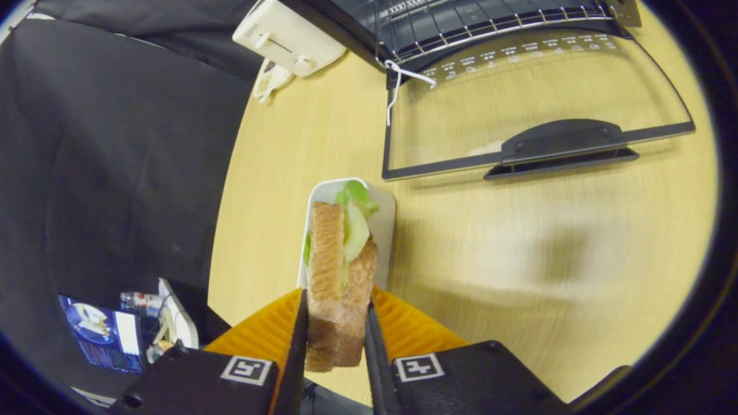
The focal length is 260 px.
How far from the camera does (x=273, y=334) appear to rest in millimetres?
89

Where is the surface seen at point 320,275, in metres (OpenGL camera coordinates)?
(-0.021, -0.037, -0.115)

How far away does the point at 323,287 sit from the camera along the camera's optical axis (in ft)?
0.374

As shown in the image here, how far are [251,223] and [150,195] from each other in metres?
0.529

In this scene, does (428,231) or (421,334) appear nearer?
(421,334)

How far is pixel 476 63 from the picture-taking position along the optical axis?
0.221 m

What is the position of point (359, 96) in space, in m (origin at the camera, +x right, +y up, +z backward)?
(-0.009, 0.167, -0.315)

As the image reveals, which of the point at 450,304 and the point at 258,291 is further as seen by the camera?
the point at 258,291

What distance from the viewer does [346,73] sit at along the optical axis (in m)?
0.343

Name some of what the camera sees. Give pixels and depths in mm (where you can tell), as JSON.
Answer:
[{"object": "worktop", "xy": [538, 255], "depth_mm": 164}, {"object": "small white tray", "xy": [383, 215]}, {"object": "sandwich", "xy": [336, 279], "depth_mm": 116}, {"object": "white appliance", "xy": [287, 37], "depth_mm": 268}, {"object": "wire rack", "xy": [481, 13]}]

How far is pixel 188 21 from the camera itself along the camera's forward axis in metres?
0.402

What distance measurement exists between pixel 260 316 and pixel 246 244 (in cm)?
32.9

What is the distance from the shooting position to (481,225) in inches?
7.83

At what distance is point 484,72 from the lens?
215 mm

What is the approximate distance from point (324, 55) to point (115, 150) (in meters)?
0.710

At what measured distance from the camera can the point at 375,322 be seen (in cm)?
10.4

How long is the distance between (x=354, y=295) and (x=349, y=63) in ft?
1.246
